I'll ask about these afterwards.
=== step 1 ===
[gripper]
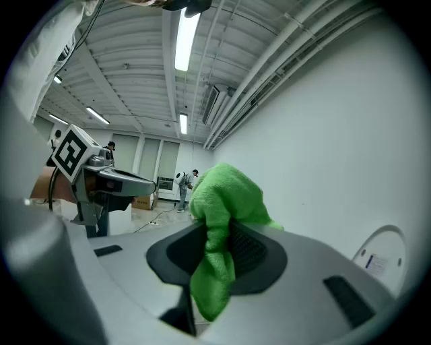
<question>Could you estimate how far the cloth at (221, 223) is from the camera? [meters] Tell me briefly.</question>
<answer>Somewhere near 0.09 m.</answer>
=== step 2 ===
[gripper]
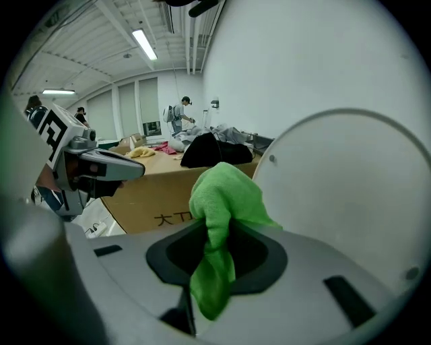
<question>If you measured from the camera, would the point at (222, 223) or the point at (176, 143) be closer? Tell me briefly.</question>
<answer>Should be the point at (222, 223).</answer>
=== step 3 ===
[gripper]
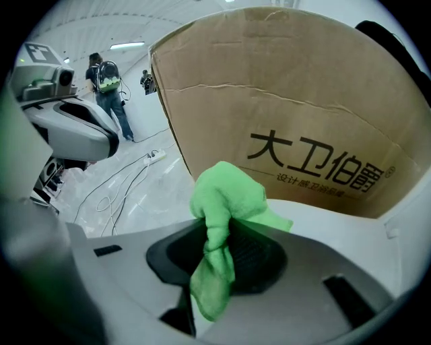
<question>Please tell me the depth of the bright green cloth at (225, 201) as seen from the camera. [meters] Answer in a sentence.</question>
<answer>The camera is 0.10 m from the bright green cloth at (225, 201).</answer>
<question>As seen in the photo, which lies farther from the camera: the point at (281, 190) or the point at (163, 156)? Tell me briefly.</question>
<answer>The point at (163, 156), by depth.</answer>
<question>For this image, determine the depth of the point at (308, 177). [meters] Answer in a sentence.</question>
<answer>The depth is 0.18 m.</answer>
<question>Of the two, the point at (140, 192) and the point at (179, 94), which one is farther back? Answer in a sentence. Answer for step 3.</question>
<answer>The more distant is the point at (140, 192).</answer>
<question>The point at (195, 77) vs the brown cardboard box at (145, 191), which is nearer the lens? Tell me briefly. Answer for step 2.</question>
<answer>Looks like the brown cardboard box at (145, 191).</answer>
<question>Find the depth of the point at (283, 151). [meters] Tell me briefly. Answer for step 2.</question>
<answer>About 0.16 m from the camera.</answer>
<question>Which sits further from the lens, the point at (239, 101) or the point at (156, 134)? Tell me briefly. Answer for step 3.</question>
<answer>the point at (156, 134)</answer>
